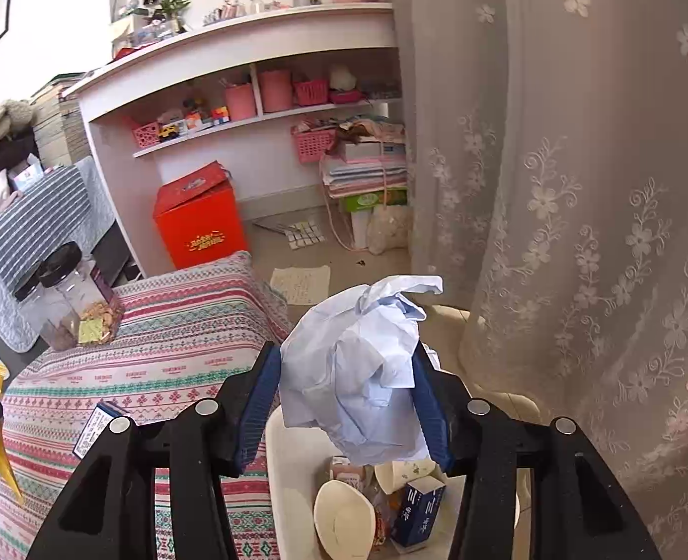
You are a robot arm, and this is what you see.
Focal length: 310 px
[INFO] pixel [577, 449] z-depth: 0.052 m.
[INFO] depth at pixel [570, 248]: 0.299 m.
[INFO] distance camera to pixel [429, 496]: 0.340 m.
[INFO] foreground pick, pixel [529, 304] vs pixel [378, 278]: Pixel [529, 304].
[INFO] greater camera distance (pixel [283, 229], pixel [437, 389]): Pixel [283, 229].
